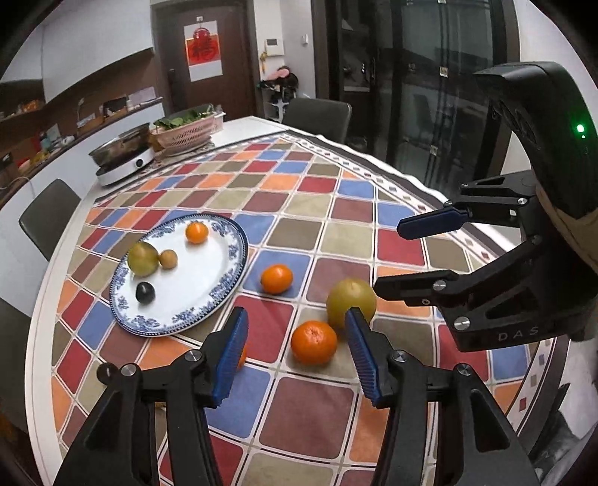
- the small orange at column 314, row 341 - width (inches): 1.6
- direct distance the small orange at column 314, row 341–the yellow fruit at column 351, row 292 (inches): 2.1
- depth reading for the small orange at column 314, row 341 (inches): 7.0
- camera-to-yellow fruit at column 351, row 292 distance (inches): 7.7
